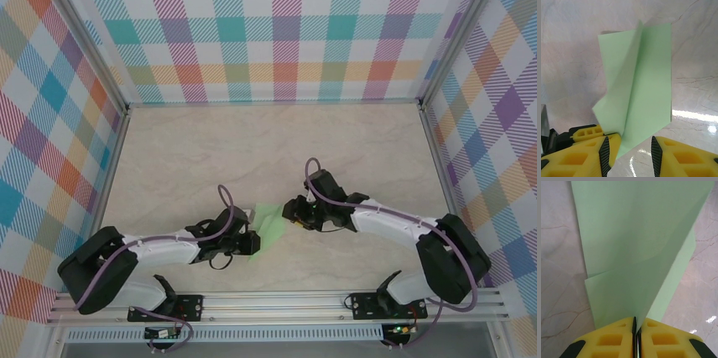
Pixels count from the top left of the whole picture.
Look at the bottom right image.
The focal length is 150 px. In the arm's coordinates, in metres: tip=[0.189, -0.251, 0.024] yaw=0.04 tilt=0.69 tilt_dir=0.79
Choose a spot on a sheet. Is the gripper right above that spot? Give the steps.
Sheet: at (637, 243)
Spot straight below the gripper: (629, 320)
Error right in the image ≈ 0.007 m
Error up in the image ≈ 0.054 m
Image right, in the arm's axes = (cos(yaw), sin(yaw)) = (cos(0.04), sin(0.04)) = (0.999, 0.040)
Image up, in the arm's axes = (-sin(yaw), cos(yaw)) = (-0.040, 0.999)
Move = error right * image right + error up * image up = 0.007 * (0.999, 0.040) + 0.054 * (-0.040, 0.999) = (0.005, 0.054) m
New position = tip + move = (0.189, -0.251) + (0.005, 0.054) = (0.194, -0.197) m
Distance to move = sqrt(0.005^2 + 0.054^2) = 0.054 m
Lined up (within 0.02 m)? 0.054 >= 0.02, so no
